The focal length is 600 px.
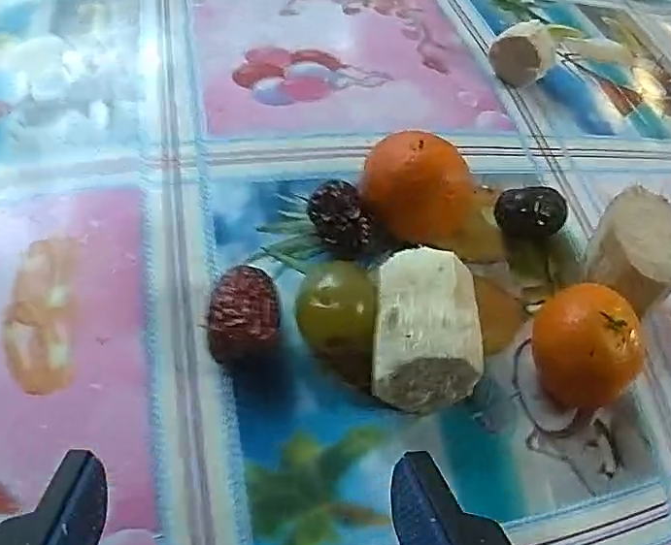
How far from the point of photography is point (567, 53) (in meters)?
0.286

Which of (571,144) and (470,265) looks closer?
(470,265)

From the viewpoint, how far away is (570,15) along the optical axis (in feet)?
1.034

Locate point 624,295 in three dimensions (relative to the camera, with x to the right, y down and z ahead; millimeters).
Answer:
(95, 6, 180)

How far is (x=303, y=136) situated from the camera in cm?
21.6

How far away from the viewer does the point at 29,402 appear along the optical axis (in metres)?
0.145

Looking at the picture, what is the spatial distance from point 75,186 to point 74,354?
64 millimetres

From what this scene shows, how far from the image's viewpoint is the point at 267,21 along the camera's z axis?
0.257m

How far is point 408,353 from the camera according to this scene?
145 millimetres

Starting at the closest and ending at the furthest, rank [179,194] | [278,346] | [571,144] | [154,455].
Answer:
[154,455], [278,346], [179,194], [571,144]

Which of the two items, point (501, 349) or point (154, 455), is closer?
point (154, 455)

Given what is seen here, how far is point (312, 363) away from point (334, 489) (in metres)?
0.036

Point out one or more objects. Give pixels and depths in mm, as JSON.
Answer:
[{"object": "lone cane chunk", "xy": [520, 54], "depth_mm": 245}, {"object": "green fruit", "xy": [336, 304], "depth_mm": 158}]

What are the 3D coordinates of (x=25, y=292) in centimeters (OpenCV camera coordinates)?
(-9.3, 0.5, 16.3)

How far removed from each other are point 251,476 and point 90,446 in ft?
0.141

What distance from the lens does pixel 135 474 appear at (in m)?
0.140

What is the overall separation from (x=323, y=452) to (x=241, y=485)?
2.3cm

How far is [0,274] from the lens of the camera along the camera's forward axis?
16.5 cm
